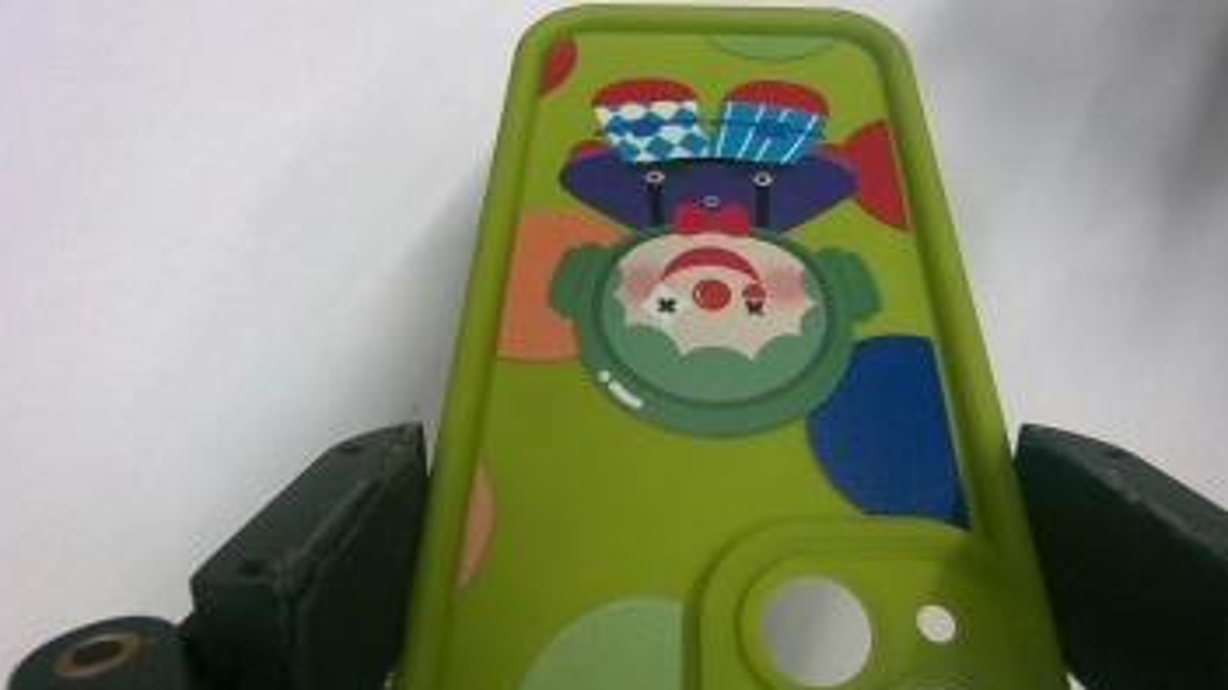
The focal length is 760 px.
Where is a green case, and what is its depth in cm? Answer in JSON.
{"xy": [729, 604], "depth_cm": 8.0}
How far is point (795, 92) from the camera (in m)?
0.131
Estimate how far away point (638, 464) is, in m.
0.088
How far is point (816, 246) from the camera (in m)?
0.106
